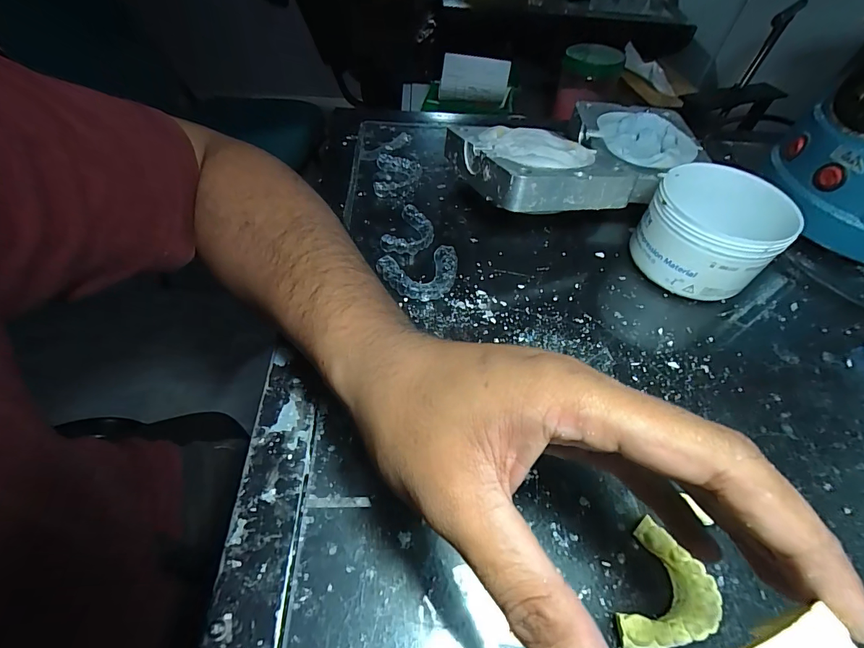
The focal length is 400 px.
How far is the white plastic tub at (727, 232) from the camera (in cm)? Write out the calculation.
Edge pixels: (662, 177), (790, 245)
Actual size ≈ 11.1 cm
Size in the image = √((790 − 662)² + (245 − 177)²) = 145 px
Distance = focal length × actual size ÷ size in the image = 400 × 11.1 ÷ 145 = 30.6 cm
